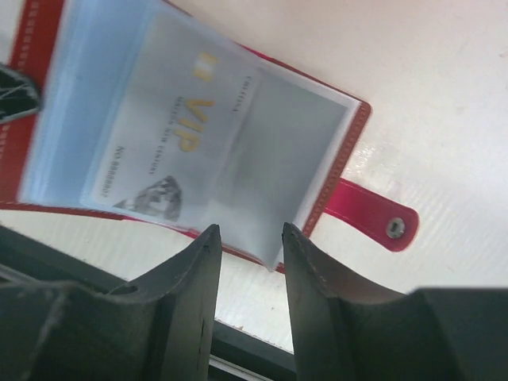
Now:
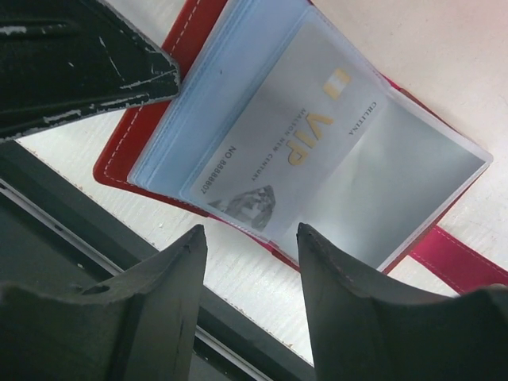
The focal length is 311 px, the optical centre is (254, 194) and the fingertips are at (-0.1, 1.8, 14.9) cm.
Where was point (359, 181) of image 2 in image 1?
[255, 155]
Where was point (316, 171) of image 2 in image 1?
[213, 153]
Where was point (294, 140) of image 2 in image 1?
[179, 127]
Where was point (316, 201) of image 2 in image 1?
[221, 184]
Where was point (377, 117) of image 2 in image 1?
[255, 89]
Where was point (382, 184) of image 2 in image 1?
[277, 153]
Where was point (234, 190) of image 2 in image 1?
[136, 188]
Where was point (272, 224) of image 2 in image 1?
[186, 212]
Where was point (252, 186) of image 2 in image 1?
[152, 179]
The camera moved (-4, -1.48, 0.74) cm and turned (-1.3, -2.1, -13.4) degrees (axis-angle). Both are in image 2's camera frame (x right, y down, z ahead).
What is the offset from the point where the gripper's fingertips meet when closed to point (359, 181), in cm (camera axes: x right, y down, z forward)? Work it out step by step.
Same point in image 1: (255, 155)
Lens distortion: small
Without the rotation = (255, 155) rotated by (1.3, 2.1, 13.4) degrees = (276, 150)
Shift in x = 276 - 359 = -83 px
Pixels from centre = 276 - 254 = 22 px
Depth = (focal length * move right - pixels from centre * move ahead) / shift = (311 * (-4) - 22 * 0.74) / (-83) = (-1244 - 16.28) / (-83) = -1260.28 / (-83) = 15.2 cm
Right of the camera = (x - centre x) * depth / focal length = (359 - 254) * 15.2 / 311 = 5.1 cm
Down from the camera = (y - centre y) * depth / focal length = (181 - 194) * 15.2 / 311 = -0.6 cm
From the fingertips = (right, down, depth) - fingertips = (5.1, -0.6, 15.2) - (-0.1, 1.8, 14.9) = (5.2, -2.4, 0.3) cm
Between the fingers? no
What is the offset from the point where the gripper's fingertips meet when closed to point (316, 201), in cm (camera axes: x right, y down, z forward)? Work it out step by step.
Same point in image 1: (221, 184)
Lens distortion: small
Without the rotation = (221, 184) rotated by (1.3, 2.1, 13.4) degrees = (236, 171)
Shift in x = 236 - 316 = -80 px
Pixels from centre = 236 - 254 = -18 px
Depth = (focal length * move right - pixels from centre * move ahead) / shift = (311 * (-4) - (-18) * 0.74) / (-80) = (-1244 - (-13.32)) / (-80) = -1230.68 / (-80) = 15.4 cm
Right of the camera = (x - centre x) * depth / focal length = (316 - 254) * 15.4 / 311 = 3.1 cm
Down from the camera = (y - centre y) * depth / focal length = (201 - 194) * 15.4 / 311 = 0.3 cm
From the fingertips = (right, down, depth) - fingertips = (3.1, 0.3, 15.4) - (-0.1, 1.8, 14.9) = (3.2, -1.5, 0.5) cm
Between the fingers? maybe
